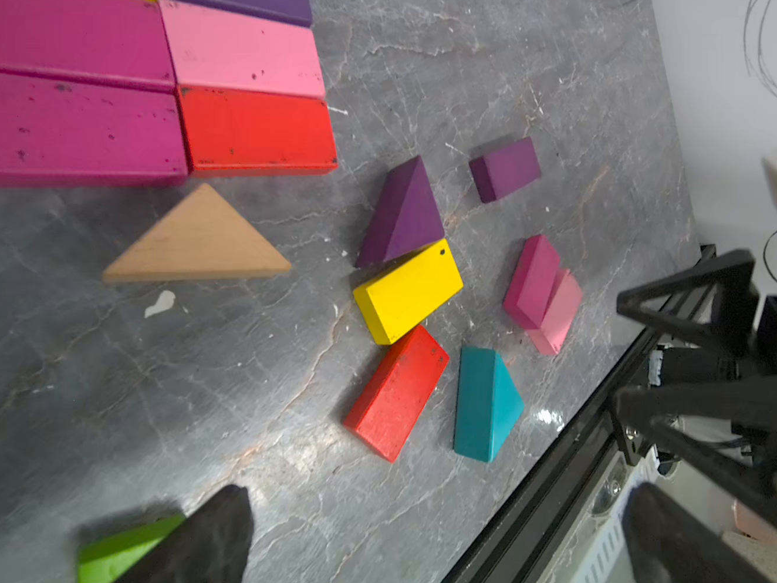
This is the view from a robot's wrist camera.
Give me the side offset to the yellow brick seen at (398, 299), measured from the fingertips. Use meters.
Left: 0.019 meters
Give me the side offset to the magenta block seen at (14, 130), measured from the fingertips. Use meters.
Left: 0.123 meters
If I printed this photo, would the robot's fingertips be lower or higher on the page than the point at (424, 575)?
Higher
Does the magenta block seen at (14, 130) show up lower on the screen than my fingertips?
No
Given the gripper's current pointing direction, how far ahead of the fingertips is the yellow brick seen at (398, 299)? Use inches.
4.4 inches
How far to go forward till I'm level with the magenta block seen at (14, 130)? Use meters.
0.059 meters
